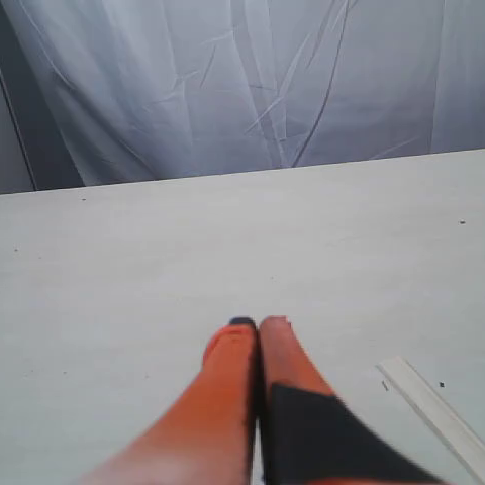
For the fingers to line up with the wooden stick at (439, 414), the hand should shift 0.120 m right.
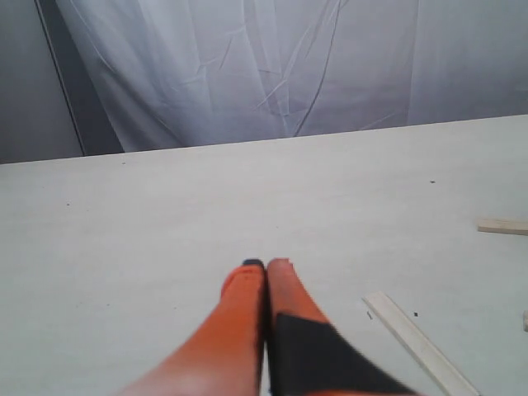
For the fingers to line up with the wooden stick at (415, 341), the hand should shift 0.120 m right.
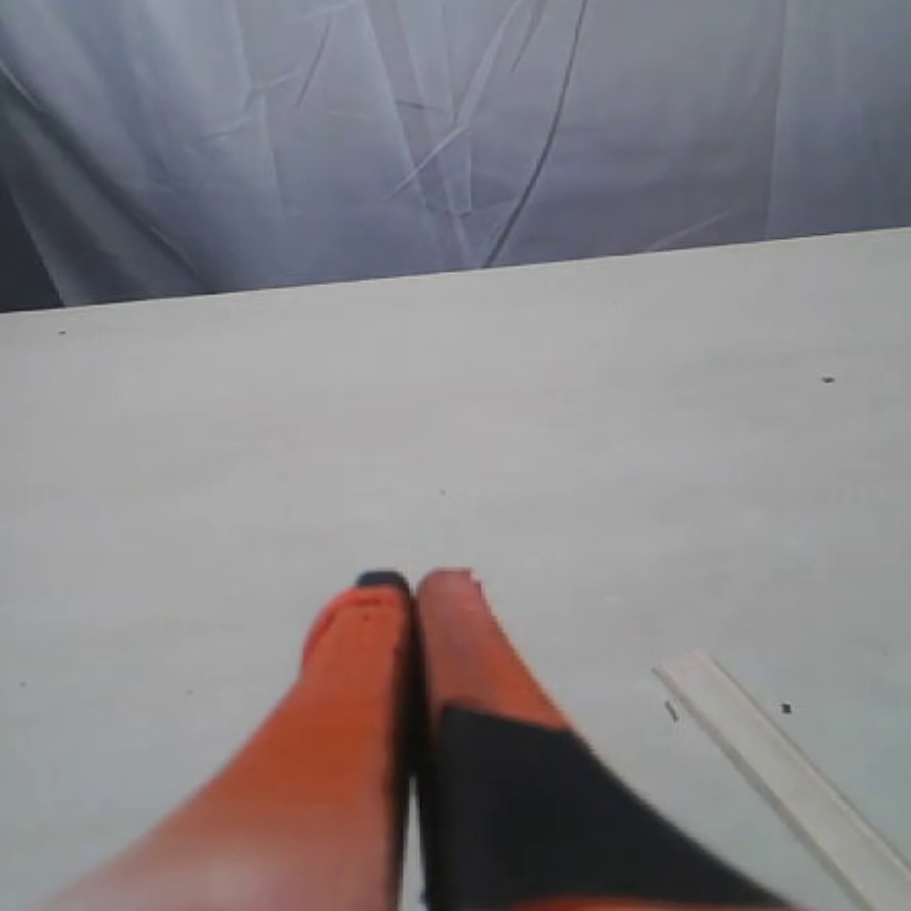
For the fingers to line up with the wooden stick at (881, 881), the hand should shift 0.136 m right.
